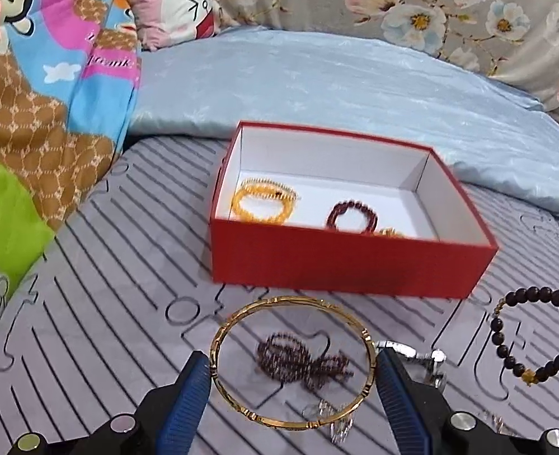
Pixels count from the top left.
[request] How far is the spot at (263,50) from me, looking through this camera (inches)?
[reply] 32.0 in
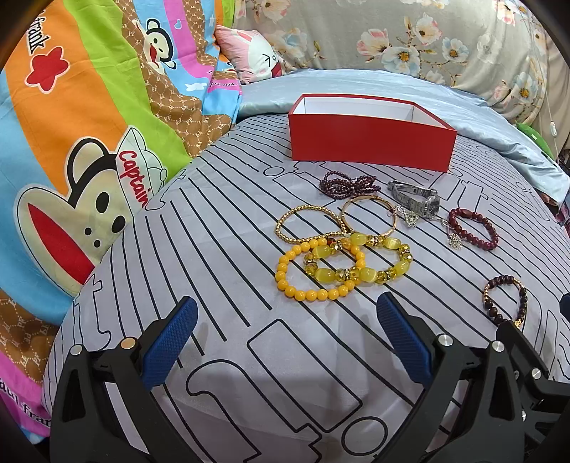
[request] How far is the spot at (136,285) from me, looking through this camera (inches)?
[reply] 6.2 in
